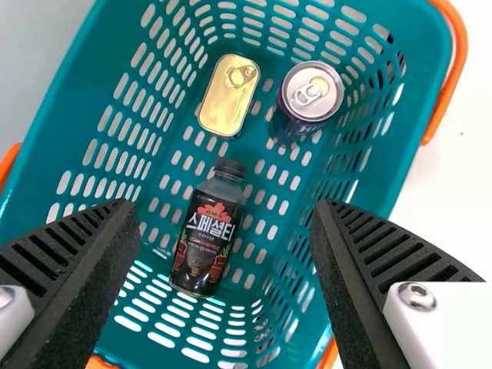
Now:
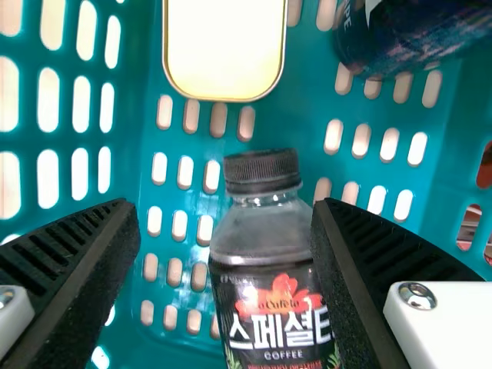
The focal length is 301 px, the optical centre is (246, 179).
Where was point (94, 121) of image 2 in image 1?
[162, 125]
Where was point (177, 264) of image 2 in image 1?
[167, 206]
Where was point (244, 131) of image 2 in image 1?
[220, 152]
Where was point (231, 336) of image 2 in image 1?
[189, 222]
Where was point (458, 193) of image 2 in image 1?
[303, 202]
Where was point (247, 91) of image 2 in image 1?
[225, 132]
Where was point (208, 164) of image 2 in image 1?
[199, 163]
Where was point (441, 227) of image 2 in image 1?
[294, 218]
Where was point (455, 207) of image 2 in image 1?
[300, 208]
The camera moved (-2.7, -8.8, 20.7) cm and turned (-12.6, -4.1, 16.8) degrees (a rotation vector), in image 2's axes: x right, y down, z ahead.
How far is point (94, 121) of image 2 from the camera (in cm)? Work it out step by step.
Match in image 1: (162, 125)
Lens distortion: small
Without the rotation = (162, 125) rotated by (12.6, 4.1, -16.8) degrees = (158, 81)
Disparity in x = 158 − 94 = 64 px
Pixels from centre = 158 − 246 = -88 px
Depth = (focal length × move right − pixels from centre × move ahead) / disparity = (301 × (-2.7) − (-88) × 20.7) / 64 = (-812.7 − (-1821.6)) / 64 = 1008.9 / 64 = 15.8 cm
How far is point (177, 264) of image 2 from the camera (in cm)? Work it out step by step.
Match in image 1: (167, 206)
Lens distortion: small
Without the rotation = (167, 206) rotated by (12.6, 4.1, -16.8) degrees = (191, 159)
Disparity in y = 159 − 264 = -105 px
Pixels from centre = 159 − 179 = -20 px
Depth = (focal length × move down − pixels from centre × move ahead) / disparity = (301 × (-8.8) − (-20) × 20.7) / (-105) = (-2648.8 − (-414)) / (-105) = -2234.8 / (-105) = 21.3 cm
